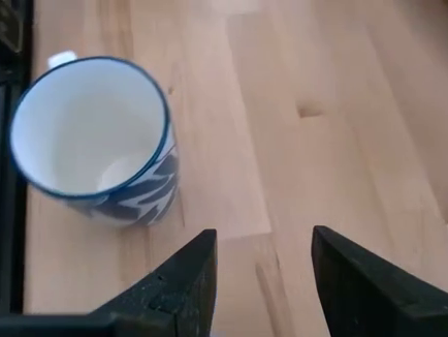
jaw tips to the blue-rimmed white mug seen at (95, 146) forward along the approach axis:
146 mm.
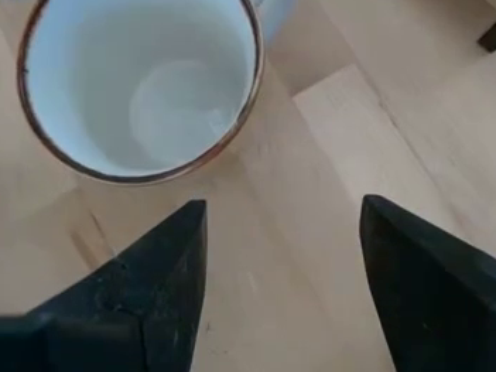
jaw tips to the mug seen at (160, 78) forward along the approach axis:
191 mm.
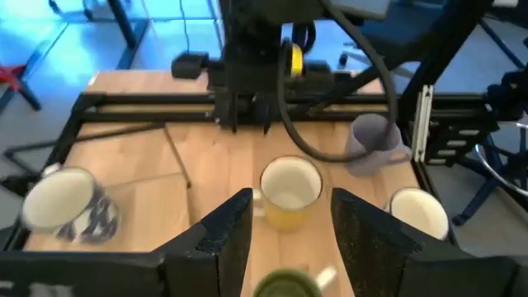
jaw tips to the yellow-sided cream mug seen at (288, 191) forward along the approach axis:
308 mm.
